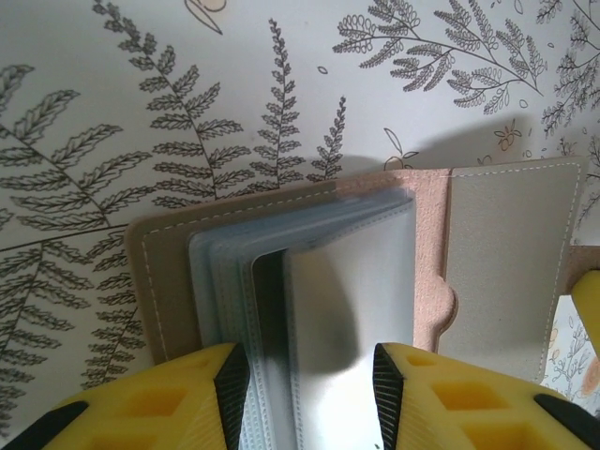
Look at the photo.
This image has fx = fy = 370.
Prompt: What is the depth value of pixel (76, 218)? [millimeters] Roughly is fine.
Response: Around 78 mm.

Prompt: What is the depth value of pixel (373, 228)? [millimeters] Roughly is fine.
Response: Around 105 mm.

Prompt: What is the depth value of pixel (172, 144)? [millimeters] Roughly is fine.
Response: Around 85 mm.

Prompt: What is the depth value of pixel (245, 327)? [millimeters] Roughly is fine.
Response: Around 93 mm.

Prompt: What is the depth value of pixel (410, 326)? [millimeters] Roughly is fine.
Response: Around 129 mm.

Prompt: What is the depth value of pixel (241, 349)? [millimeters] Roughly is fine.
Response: Around 88 mm.

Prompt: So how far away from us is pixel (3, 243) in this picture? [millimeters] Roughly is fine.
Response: Roughly 72 mm.

